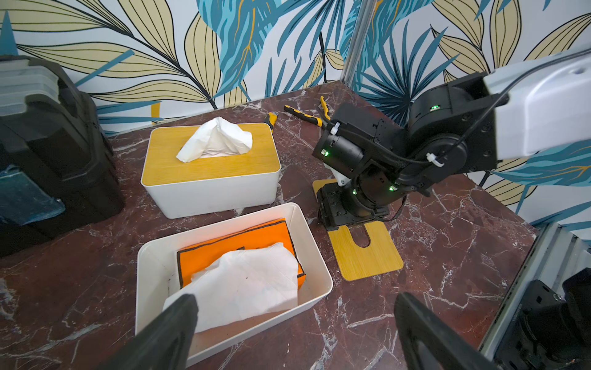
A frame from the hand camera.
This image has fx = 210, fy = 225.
Sideways bump of the orange pack near x=198, y=256 with the gripper: trailing edge is right or left, camera view? Right.
If this photo were printed and then turned round through a full circle, which side would the orange pack near x=198, y=256 be on, left or right? Left.
Using top-left origin pixel coordinates, which of the yellow lid near x=165, y=170 or the orange pack near x=198, y=256 has the minimum vertical coordinate? The yellow lid.
